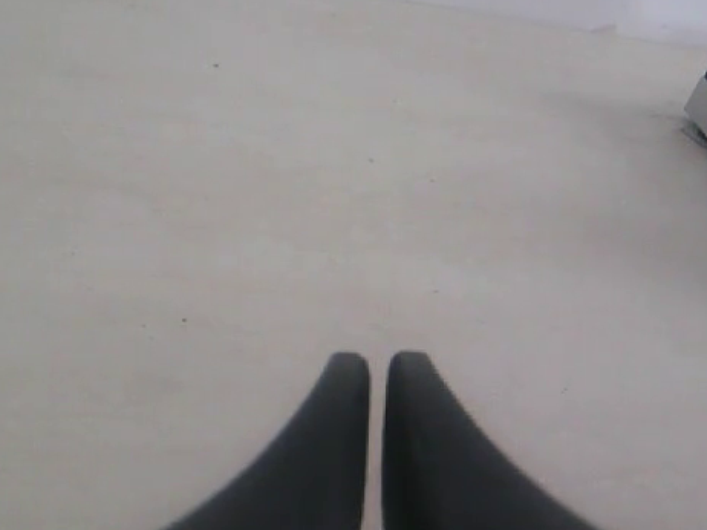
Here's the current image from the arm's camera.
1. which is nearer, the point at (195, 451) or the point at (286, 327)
The point at (195, 451).
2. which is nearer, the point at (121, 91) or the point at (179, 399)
The point at (179, 399).
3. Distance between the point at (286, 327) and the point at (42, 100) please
0.215 metres.
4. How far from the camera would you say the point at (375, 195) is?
0.431 metres.
